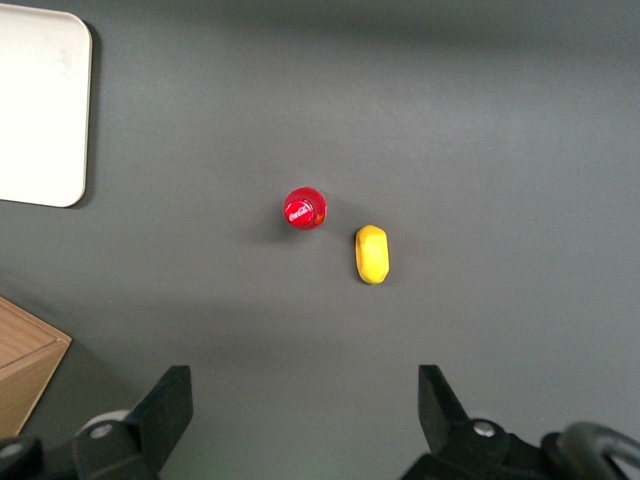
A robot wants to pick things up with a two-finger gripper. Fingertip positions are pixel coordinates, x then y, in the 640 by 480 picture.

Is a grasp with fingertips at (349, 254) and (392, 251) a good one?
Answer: Yes

